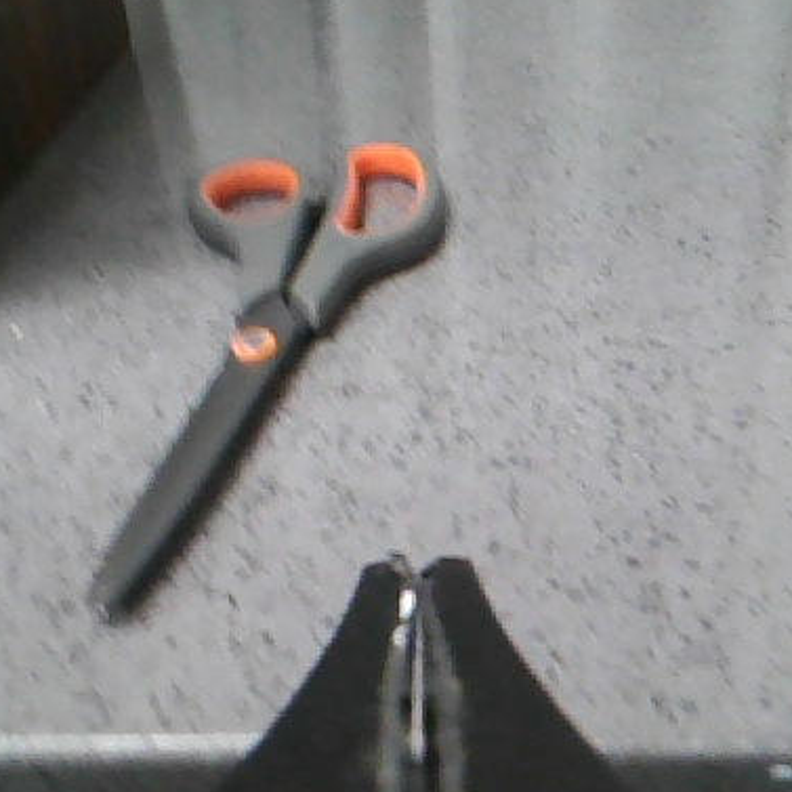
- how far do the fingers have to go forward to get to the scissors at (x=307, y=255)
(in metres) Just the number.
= 0.181
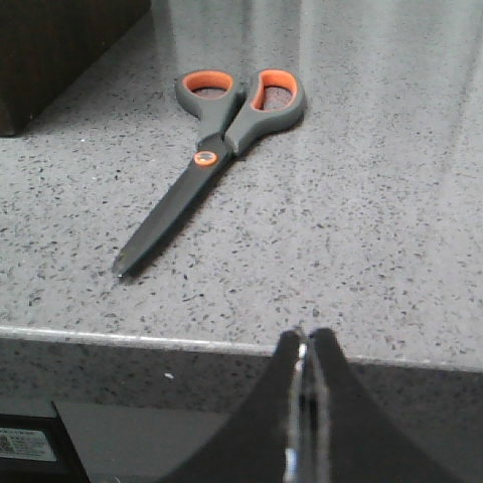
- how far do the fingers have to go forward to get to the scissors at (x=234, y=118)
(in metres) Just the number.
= 0.182
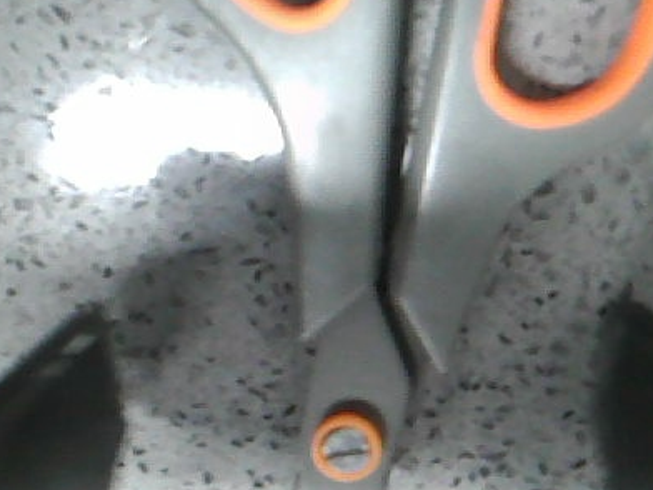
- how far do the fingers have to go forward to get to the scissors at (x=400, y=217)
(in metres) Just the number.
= 0.009
